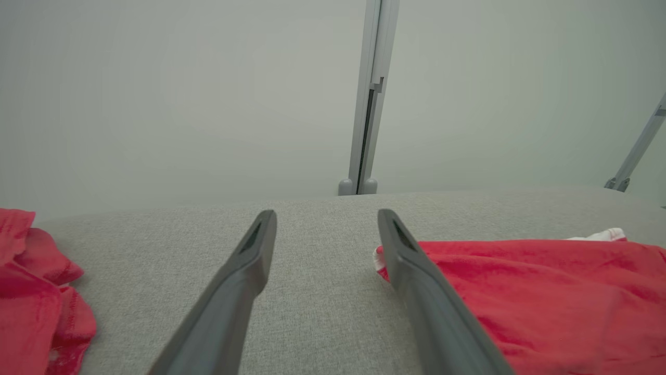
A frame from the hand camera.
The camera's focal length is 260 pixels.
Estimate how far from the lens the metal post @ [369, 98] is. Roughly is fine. Around 64 centimeters
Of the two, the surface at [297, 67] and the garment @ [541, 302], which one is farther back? The surface at [297, 67]
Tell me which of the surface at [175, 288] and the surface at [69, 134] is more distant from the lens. The surface at [69, 134]
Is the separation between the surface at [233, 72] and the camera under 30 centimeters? No
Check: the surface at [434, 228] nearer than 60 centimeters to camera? Yes
